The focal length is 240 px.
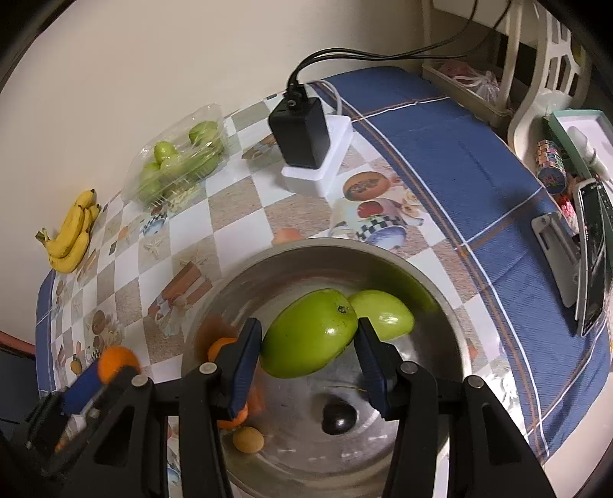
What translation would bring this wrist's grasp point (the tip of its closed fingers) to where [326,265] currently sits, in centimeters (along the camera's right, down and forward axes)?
(1.7, -3.5, 7.2)

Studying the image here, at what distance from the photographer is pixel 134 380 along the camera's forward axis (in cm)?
6.2

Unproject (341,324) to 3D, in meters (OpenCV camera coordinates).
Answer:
(0.016, 0.027, 0.102)

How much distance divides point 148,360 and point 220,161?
28.1 cm

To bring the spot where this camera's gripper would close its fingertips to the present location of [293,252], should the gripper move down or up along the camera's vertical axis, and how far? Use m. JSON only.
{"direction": "up", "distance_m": 0.046}

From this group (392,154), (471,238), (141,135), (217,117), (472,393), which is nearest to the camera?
(472,393)

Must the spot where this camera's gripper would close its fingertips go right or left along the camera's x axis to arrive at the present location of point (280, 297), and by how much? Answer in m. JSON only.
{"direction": "left", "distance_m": 0.024}

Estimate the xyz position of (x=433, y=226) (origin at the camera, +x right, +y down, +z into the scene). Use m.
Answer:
(0.126, -0.036, 0.206)

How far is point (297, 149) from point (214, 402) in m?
0.209

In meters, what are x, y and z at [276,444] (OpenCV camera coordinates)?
(-0.026, 0.163, 0.165)

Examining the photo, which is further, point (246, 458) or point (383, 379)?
point (246, 458)

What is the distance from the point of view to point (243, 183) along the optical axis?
0.282m

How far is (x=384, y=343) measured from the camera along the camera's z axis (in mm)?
95

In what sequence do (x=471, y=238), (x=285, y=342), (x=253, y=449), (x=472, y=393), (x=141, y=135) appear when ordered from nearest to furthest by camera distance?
(x=472, y=393) → (x=285, y=342) → (x=253, y=449) → (x=471, y=238) → (x=141, y=135)

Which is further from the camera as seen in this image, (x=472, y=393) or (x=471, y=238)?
(x=471, y=238)

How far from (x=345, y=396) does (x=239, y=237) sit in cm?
19.2

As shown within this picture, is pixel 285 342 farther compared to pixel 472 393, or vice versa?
pixel 285 342

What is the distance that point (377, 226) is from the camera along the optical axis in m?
0.220

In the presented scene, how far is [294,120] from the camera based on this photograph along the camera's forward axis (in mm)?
170

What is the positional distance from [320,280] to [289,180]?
0.369 ft

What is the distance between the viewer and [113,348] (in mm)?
117

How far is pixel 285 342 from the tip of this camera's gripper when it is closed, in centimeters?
2.7

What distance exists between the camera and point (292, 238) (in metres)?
0.236

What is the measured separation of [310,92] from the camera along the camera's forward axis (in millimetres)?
335

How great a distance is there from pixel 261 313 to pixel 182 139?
334 millimetres

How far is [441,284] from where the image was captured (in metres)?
0.185

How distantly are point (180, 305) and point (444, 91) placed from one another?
53.9 centimetres
